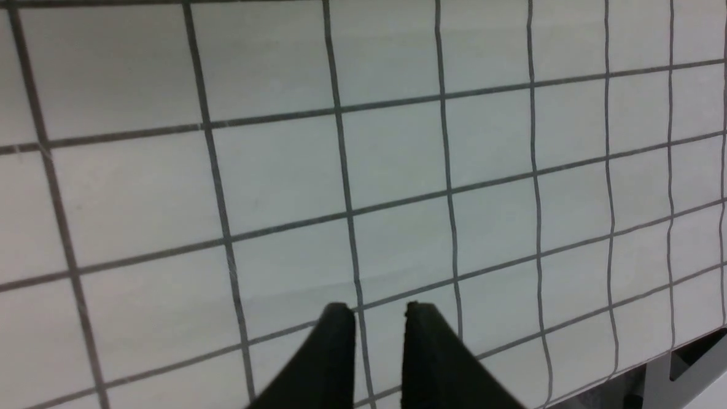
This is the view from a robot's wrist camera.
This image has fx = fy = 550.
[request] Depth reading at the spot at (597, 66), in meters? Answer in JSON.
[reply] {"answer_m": 0.265}
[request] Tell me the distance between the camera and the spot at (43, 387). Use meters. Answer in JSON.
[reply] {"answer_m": 0.174}
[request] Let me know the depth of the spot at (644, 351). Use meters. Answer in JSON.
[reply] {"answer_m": 0.310}
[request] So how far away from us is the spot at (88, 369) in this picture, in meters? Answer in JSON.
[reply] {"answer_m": 0.179}
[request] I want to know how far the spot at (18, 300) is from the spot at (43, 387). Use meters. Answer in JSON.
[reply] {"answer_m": 0.029}
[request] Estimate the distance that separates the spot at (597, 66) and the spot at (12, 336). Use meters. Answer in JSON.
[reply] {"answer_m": 0.260}
